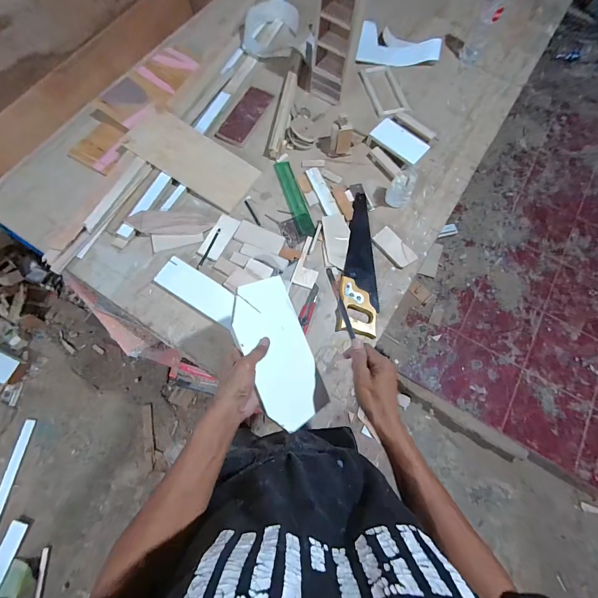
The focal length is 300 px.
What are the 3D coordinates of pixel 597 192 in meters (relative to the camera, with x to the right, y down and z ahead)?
(1.690, -0.600, 1.691)

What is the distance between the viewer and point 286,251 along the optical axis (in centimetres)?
81.0

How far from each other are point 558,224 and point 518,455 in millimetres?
1214

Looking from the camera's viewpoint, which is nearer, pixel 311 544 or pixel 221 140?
pixel 311 544

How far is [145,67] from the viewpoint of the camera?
92.9 centimetres

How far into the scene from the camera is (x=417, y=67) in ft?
3.467

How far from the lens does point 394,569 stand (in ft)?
0.731

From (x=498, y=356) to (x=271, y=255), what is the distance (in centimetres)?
114.4

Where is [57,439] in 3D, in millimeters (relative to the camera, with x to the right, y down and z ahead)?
(-1075, 624, 1330)

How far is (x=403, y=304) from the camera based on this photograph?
1376mm

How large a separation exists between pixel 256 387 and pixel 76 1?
179.2cm

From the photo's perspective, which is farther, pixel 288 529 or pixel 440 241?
pixel 440 241

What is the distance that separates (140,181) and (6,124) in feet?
2.320

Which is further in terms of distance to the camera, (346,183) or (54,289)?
(54,289)

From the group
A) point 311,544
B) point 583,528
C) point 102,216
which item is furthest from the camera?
point 583,528

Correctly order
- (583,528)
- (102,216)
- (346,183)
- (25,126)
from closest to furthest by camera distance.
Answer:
(102,216), (346,183), (25,126), (583,528)

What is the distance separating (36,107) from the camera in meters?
1.065

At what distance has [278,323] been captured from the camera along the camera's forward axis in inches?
20.09

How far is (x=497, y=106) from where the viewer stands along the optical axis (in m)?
1.030

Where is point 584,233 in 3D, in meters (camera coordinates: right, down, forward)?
(1.513, -0.348, 1.582)

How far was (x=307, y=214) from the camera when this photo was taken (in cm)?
84.8

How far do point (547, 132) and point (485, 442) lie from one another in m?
1.866

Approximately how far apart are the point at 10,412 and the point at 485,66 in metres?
2.450
